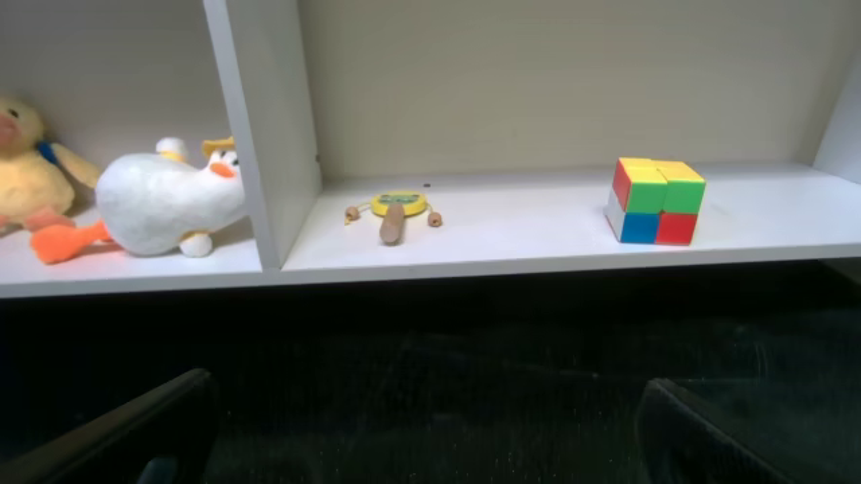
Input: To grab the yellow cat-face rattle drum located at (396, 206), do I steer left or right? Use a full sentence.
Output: From the hand's current position, the yellow cat-face rattle drum located at (396, 206) is to the left.
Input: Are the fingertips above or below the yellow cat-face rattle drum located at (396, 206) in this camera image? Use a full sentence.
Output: The fingertips appear below the yellow cat-face rattle drum located at (396, 206) in the camera image.
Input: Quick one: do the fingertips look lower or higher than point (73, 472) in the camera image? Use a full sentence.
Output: The fingertips are higher in the camera image.
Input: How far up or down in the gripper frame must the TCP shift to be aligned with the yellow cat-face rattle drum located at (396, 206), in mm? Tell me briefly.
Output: Shift 79 mm down.
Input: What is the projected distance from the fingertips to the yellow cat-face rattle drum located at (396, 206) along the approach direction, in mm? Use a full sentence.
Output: The remaining forward travel before the fingers are even with the yellow cat-face rattle drum located at (396, 206) is 284 mm.
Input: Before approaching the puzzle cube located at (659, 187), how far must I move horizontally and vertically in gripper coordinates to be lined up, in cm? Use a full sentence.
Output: It's 15.5 cm to the right and 3.4 cm down in the gripper's frame.
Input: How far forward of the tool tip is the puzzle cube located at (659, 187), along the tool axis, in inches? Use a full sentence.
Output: For the fingertips to be even with the puzzle cube located at (659, 187), the arm must advance 8.5 in.
